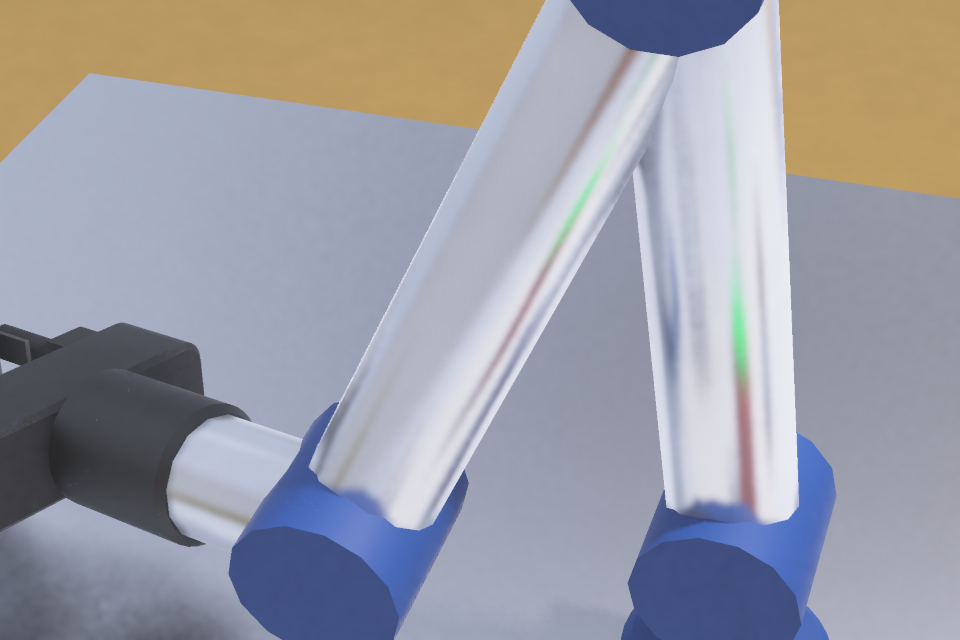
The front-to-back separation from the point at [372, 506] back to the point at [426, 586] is 181 mm.
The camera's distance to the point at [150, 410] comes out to 656 mm.
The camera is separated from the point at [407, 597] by 593 mm.
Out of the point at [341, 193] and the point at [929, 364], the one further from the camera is the point at [341, 193].
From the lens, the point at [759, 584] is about 614 mm away.
